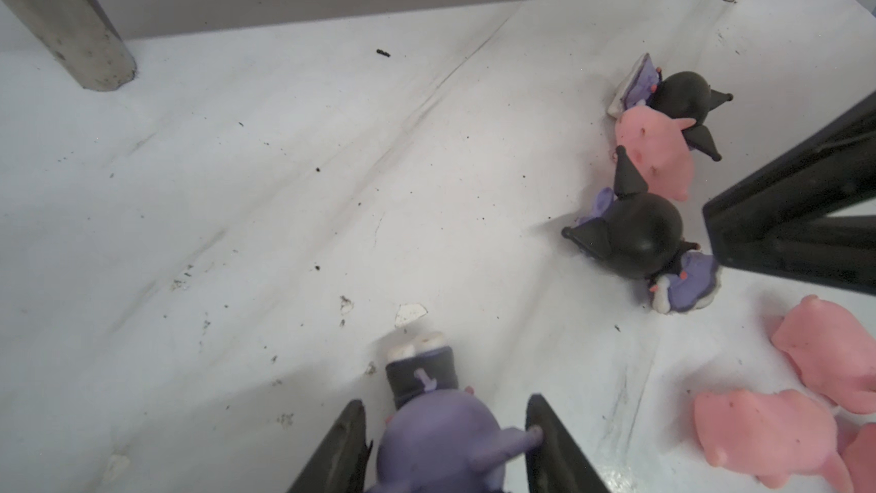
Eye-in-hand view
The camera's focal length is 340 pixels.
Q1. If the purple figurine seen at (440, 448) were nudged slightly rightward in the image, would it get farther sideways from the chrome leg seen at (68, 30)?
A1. yes

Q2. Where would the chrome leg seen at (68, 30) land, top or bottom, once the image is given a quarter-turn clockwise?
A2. top

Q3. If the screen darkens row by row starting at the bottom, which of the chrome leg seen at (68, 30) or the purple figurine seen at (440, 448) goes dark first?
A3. the purple figurine

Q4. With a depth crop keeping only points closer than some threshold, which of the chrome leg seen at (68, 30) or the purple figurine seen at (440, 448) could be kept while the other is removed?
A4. the purple figurine

